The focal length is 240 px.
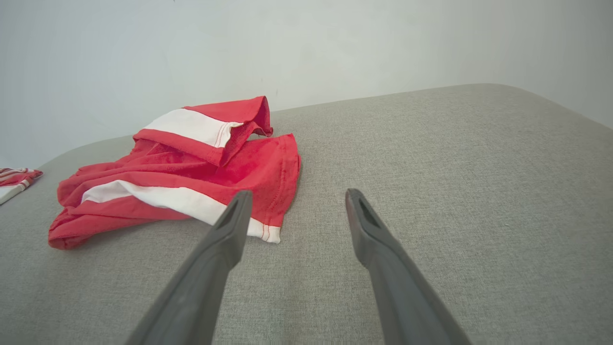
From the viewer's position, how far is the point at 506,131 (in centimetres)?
26.8

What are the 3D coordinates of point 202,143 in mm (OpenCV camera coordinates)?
(-114, -52, 254)

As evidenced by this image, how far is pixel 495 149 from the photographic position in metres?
0.244

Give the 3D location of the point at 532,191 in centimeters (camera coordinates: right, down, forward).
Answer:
(19.6, 0.1, 19.5)

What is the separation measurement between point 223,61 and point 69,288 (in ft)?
1.874

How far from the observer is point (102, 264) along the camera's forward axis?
0.728ft

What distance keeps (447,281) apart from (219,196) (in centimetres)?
18.3

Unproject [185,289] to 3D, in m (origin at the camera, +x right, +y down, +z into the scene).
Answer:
(-0.033, 0.027, 0.062)

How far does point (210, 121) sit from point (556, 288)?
337 millimetres

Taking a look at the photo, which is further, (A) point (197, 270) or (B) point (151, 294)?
(B) point (151, 294)

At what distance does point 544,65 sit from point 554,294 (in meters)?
0.673

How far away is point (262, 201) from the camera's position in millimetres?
206

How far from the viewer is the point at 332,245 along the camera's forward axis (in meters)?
0.194

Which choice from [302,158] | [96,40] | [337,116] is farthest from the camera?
[96,40]

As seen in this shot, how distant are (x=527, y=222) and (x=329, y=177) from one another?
17.1 centimetres

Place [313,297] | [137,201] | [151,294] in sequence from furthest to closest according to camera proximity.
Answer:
1. [137,201]
2. [151,294]
3. [313,297]

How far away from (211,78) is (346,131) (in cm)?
48.0

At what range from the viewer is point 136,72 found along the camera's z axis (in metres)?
0.623

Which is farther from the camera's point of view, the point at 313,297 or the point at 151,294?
the point at 151,294

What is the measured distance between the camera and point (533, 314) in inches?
5.38

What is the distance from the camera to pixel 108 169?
0.263 m

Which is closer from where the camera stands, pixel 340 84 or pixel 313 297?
pixel 313 297

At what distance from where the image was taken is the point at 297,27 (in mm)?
535
